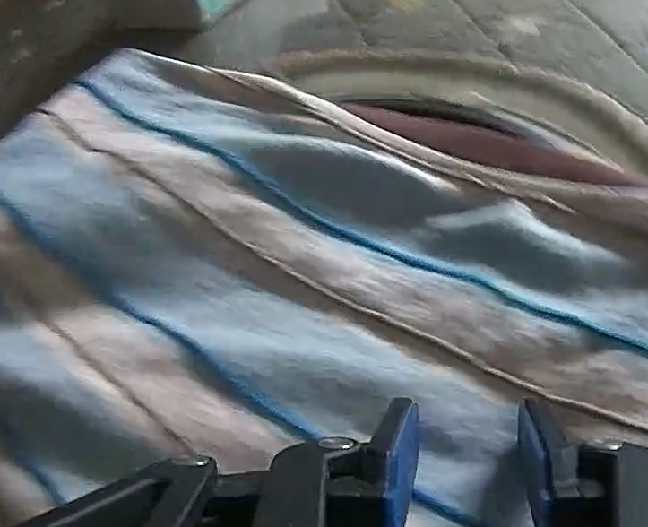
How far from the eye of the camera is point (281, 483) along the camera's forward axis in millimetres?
87

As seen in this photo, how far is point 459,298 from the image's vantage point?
19.0 cm

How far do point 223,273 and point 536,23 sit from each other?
0.202 m

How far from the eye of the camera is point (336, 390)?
18.3 centimetres

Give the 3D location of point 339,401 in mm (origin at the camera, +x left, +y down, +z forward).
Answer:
(-4, 38, 181)

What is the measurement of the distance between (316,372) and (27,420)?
9.8cm

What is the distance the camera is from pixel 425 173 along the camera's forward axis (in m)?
0.226

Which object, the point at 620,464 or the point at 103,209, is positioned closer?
the point at 620,464

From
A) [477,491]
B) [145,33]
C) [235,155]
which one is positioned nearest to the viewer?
[477,491]

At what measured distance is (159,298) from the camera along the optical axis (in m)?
0.220

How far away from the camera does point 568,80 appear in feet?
0.871

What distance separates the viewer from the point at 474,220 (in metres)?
0.208

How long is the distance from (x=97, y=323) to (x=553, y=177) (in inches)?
6.32

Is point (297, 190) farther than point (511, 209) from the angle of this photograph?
Yes

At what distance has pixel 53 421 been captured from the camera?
0.640 feet

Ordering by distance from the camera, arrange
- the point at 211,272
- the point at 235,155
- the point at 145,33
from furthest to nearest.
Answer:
the point at 145,33 → the point at 235,155 → the point at 211,272

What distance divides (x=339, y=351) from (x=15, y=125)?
299mm

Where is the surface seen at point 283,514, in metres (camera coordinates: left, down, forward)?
(0.006, 0.031, 0.079)

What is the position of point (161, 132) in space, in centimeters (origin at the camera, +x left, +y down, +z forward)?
(6.7, -5.2, 26.3)

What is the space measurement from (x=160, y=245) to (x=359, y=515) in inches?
6.20

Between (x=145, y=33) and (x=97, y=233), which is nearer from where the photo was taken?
(x=97, y=233)

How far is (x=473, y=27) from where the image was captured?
0.316m

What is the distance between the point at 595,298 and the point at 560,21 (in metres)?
0.185
